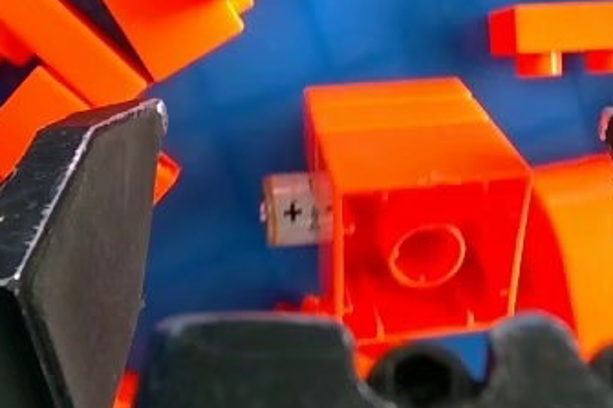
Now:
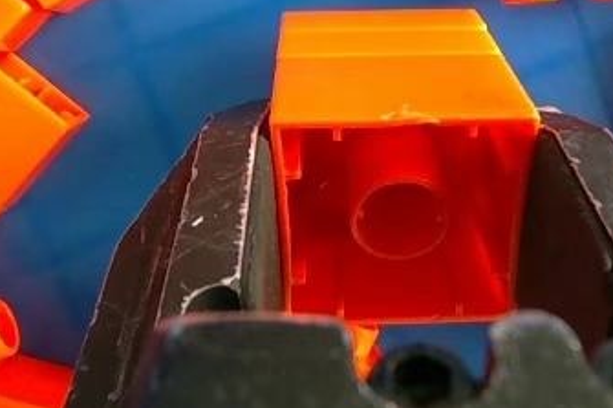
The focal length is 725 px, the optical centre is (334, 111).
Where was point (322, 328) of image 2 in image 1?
on the gripper
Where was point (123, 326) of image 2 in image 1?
on the gripper
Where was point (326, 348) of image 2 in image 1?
on the gripper
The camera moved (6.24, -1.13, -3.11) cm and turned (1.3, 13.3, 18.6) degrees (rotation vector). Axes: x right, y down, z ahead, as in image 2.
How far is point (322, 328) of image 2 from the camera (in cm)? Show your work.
Same point in image 1: it moves with the camera, so can't triangulate
Estimated depth: about 6.0 cm
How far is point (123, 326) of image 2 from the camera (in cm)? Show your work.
Same point in image 1: it moves with the camera, so can't triangulate
Estimated depth: about 6.4 cm
